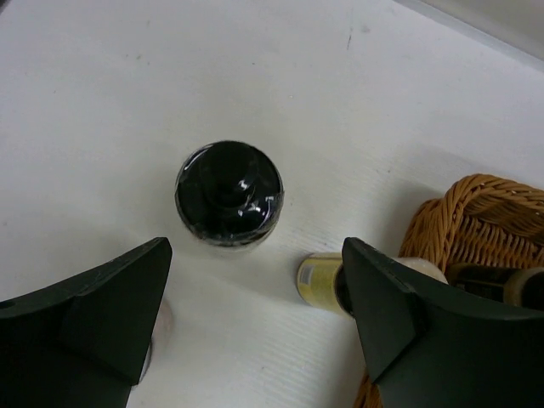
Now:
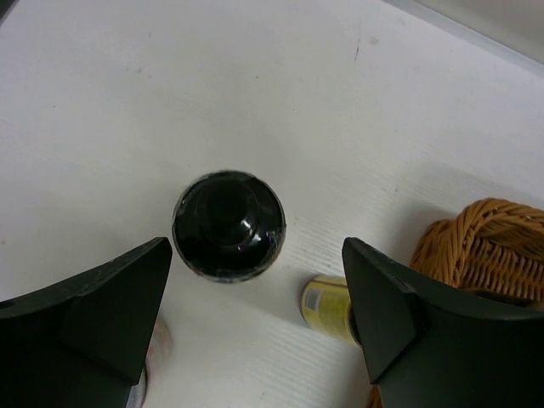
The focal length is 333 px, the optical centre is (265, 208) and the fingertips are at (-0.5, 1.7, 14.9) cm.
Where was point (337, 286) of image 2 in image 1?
[328, 259]
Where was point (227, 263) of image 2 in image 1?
[229, 224]
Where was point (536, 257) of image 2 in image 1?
[523, 234]
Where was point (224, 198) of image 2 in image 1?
[227, 159]
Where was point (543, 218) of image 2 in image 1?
[527, 192]
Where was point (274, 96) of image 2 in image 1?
[269, 83]
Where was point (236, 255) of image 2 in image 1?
[237, 219]
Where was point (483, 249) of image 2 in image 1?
[472, 227]
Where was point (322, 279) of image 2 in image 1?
[316, 255]
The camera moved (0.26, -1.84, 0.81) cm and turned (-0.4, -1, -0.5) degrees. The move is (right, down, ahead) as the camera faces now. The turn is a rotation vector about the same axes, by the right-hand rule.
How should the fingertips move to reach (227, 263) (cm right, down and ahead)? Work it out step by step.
Same point in image 1: (229, 224)
Lens distortion: small
Without the rotation = (229, 224) rotated by (0.4, 1, 0.5) degrees = (235, 221)
Parallax in y = 221 - 263 = -42 px
Pixels from centre = 221 - 208 = 13 px
Depth = (focal length · move down - pixels from centre · move ahead) / parallax = (333 · (-1.84) - 13 · 0.81) / (-42) = (-612.72 - 10.53) / (-42) = -623.25 / (-42) = 14.8 cm
Right of the camera = (x - centre x) · depth / focal length = (227 - 265) · 14.8 / 333 = -1.7 cm
Down from the camera = (y - centre y) · depth / focal length = (263 - 208) · 14.8 / 333 = 2.4 cm
From the fingertips = (right, down, depth) - fingertips = (-1.7, 2.4, 14.8) - (-0.5, 1.7, 14.9) = (-1.2, 0.7, -0.1) cm
Is that point where the fingertips would close? yes
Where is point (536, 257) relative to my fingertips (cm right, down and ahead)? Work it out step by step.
Same point in image 1: (523, 234)
Lens distortion: small
Without the rotation = (523, 234) rotated by (0.4, 1, 0.5) degrees = (532, 234)
Parallax in y = 234 - 257 = -23 px
Pixels from centre = 234 - 208 = 26 px
Depth = (focal length · move down - pixels from centre · move ahead) / parallax = (333 · (-1.84) - 26 · 0.81) / (-23) = (-612.72 - 21.06) / (-23) = -633.78 / (-23) = 27.6 cm
Right of the camera ≈ 22.8 cm
Down from the camera ≈ 4.2 cm
From the fingertips = (right, down, depth) - fingertips = (22.8, 4.2, 27.6) - (-0.5, 1.7, 14.9) = (23.3, 2.5, 12.7) cm
Is that point where the fingertips would close? no
